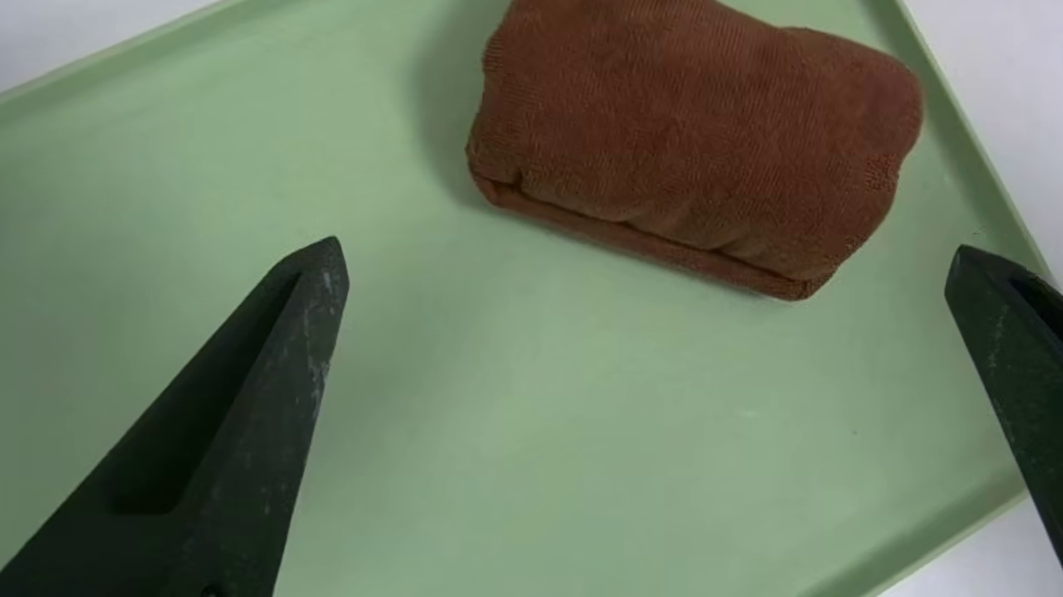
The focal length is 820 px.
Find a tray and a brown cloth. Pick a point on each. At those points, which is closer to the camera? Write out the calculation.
Tray: pixel (648, 459), depth ≈ 27.1 cm
Brown cloth: pixel (692, 131), depth ≈ 22.5 cm
Compare the depths: 22.5 < 27.1
Closer: brown cloth
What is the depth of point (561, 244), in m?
0.275
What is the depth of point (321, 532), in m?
0.254
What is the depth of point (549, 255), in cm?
27.4
